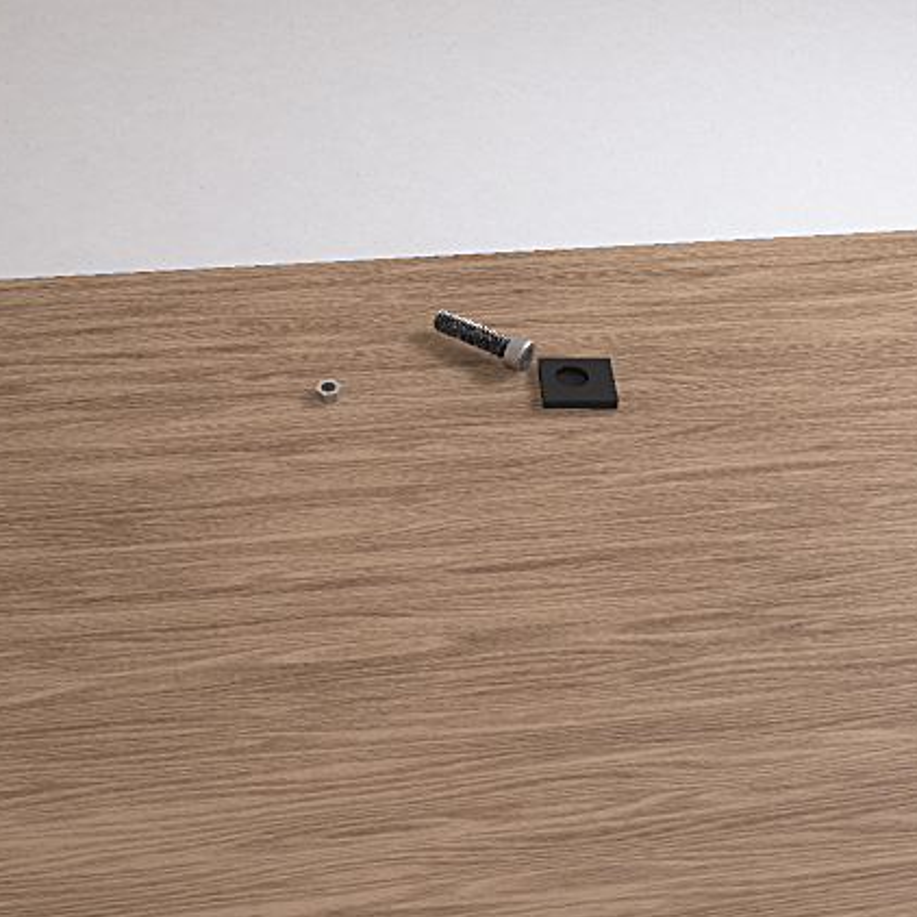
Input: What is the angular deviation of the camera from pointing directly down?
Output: 46 degrees
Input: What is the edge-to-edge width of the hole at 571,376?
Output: 2.9 centimeters
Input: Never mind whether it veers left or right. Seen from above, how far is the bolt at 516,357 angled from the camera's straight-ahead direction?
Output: 58 degrees
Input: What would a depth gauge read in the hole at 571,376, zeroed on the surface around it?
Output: 0.8 centimeters
